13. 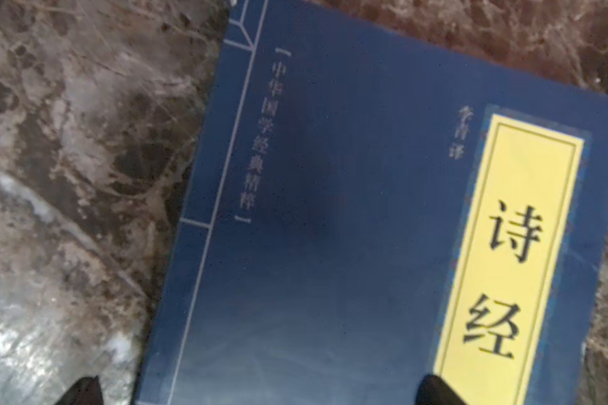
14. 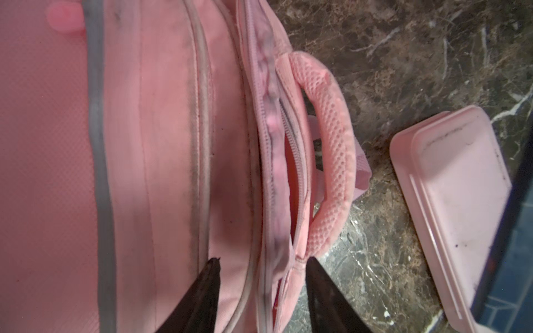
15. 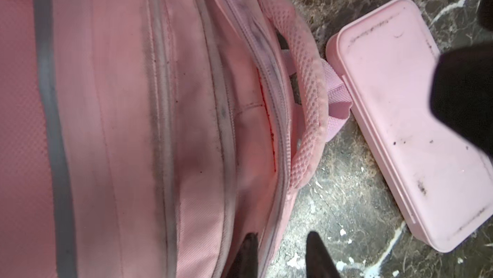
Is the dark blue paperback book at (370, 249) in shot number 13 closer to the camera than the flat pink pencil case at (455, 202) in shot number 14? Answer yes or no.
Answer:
yes
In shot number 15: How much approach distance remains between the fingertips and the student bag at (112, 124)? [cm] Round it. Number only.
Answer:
5
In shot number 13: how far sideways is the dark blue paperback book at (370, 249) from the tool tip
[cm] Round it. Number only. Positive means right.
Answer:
4
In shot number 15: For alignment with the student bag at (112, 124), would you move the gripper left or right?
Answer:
left
